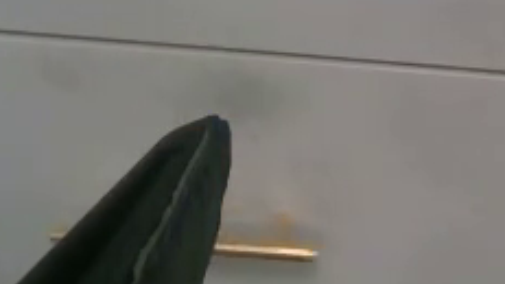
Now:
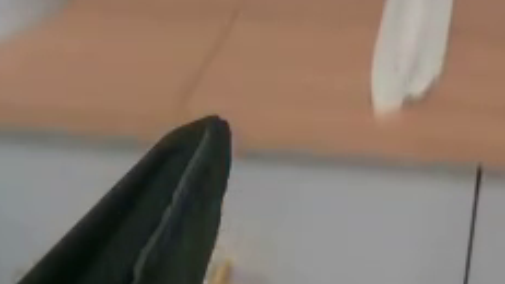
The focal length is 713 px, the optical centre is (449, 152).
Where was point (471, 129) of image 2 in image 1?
out of view
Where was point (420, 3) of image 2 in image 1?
out of view
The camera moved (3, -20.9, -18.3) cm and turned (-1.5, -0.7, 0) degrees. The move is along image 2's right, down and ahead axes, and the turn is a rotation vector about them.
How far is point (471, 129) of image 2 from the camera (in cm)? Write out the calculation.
Same point in image 1: out of view, so can't triangulate
Depth ≈ 35.8 cm
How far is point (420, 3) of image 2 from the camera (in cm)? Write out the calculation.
Same point in image 1: out of view, so can't triangulate
Depth ≈ 42.6 cm
